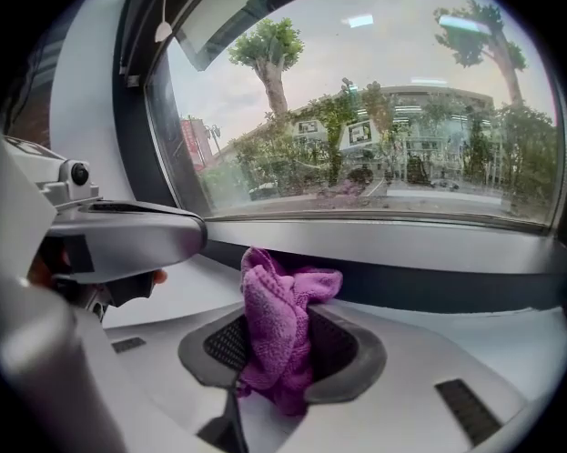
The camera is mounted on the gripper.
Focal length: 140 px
the cloth @ 271,305 camera range: 7.9 cm
estimated 3D distance, the cloth @ 271,305 to the surface at 278,343: 2.8 cm
est. distance the surface at 171,171 to the surface at 329,328: 59.2 cm
